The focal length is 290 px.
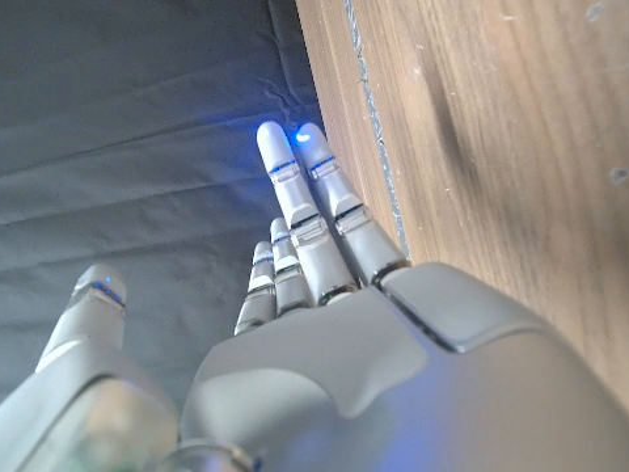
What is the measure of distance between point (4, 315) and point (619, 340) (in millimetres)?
730

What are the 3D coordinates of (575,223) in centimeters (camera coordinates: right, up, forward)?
(9.3, 0.4, 11.7)

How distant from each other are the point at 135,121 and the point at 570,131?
591 mm

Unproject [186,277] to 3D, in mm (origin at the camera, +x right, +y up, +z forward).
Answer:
(-228, -68, 497)

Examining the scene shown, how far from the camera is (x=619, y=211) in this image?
0.102m

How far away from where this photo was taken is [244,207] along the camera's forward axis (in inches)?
20.46

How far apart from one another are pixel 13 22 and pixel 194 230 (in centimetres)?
48.4

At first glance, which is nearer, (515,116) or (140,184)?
(515,116)

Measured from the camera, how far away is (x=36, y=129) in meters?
0.482

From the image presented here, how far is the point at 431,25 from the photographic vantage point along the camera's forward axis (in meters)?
0.173

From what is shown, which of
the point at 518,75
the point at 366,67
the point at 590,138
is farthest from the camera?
the point at 366,67

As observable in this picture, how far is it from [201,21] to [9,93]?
0.369 meters

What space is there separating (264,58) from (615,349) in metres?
0.578

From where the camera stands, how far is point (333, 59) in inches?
15.07

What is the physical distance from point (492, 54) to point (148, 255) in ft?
1.710

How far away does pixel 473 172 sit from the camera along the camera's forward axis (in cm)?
16.6

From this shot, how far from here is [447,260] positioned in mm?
215

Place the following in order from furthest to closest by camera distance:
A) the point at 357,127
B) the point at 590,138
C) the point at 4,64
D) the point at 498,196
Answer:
the point at 4,64, the point at 357,127, the point at 498,196, the point at 590,138

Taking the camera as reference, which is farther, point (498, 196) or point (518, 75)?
point (498, 196)

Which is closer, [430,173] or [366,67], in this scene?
[430,173]

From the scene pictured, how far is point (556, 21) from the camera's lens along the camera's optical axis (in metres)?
0.108

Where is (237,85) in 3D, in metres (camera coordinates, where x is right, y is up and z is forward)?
(-0.143, 0.252, 0.530)

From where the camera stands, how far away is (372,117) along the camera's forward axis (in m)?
0.296
